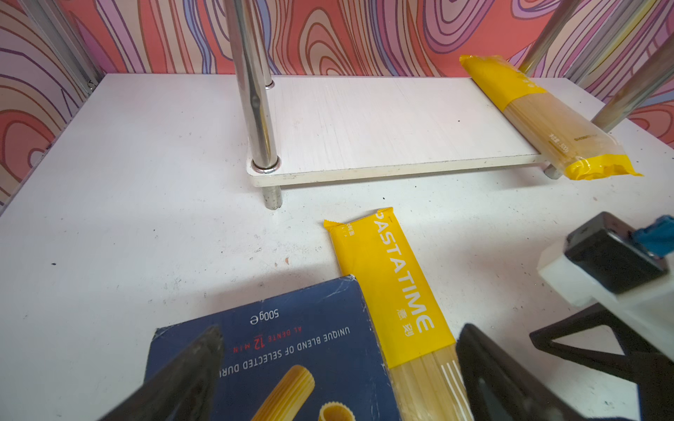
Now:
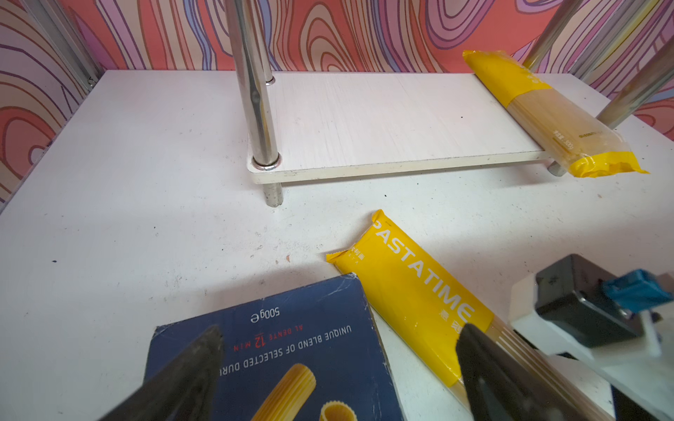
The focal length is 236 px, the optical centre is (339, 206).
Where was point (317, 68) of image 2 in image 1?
[316, 72]
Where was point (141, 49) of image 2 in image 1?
[141, 53]
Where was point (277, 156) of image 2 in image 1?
[276, 159]
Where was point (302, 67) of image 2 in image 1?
[301, 71]
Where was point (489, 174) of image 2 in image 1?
[486, 177]
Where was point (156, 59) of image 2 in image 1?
[155, 62]
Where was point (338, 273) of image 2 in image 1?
[337, 275]
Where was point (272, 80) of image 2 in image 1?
[271, 84]
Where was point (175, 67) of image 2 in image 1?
[175, 71]
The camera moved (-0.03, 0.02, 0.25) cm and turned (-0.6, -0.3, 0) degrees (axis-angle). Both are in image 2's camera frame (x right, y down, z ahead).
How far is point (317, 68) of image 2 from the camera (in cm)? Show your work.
In image 1: (316, 72)
Lens distortion: small, but non-square pixels can throw off triangulation
Depth: about 55.1 cm
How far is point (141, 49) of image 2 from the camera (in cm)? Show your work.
In image 1: (141, 53)
Lens distortion: small, but non-square pixels can throw off triangulation
Depth: about 46.3 cm
